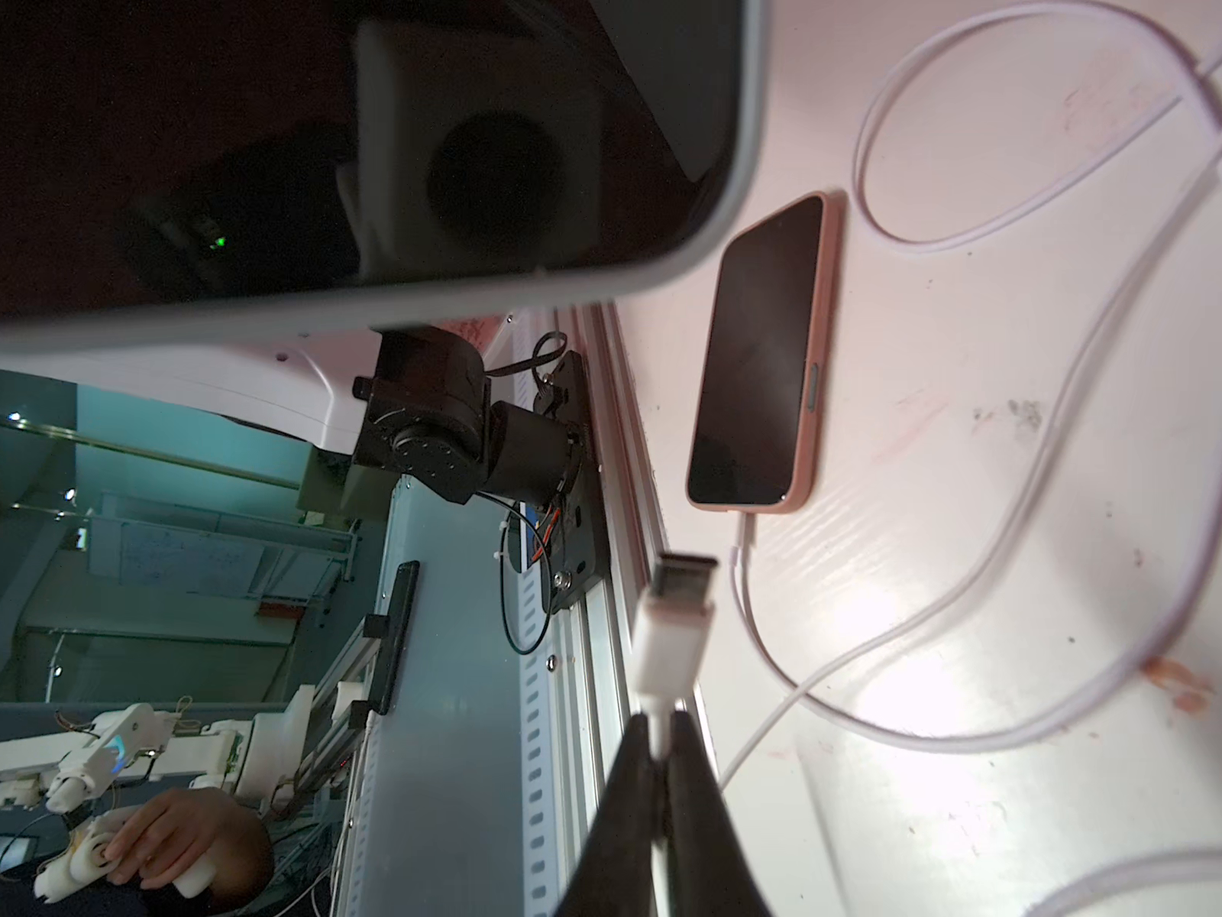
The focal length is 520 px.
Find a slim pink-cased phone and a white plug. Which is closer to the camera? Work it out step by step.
Slim pink-cased phone: at (828, 246), depth ≈ 24.0 cm
White plug: at (675, 628), depth ≈ 7.9 cm
Depths: 7.9 < 24.0
Closer: white plug
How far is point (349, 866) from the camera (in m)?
0.569
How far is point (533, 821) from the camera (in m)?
0.313
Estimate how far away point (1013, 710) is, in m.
0.147
